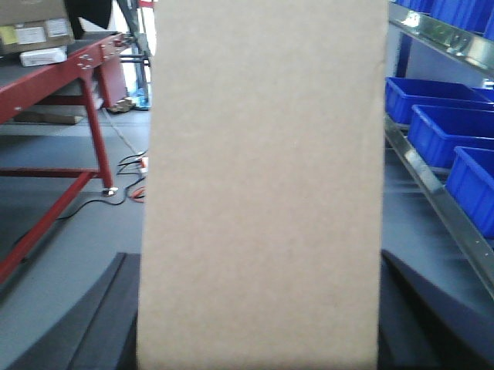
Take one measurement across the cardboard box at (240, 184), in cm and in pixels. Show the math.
Physical size ≈ 4.7 cm
Endpoints: (147, 181), (382, 189)
Size in the image = √((382 - 147)² + (189 - 181)²) = 235 px
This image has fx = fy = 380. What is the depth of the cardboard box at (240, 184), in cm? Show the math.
Distance = focal length · physical size / size in the image = 380 · 4.7 / 235 = 7.6 cm
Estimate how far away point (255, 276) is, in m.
0.074
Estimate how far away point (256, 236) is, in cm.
7.4
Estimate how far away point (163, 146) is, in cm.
7.6
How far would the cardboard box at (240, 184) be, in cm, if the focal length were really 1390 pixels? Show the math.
Distance = focal length · physical size / size in the image = 1390 · 4.7 / 235 = 27.8 cm
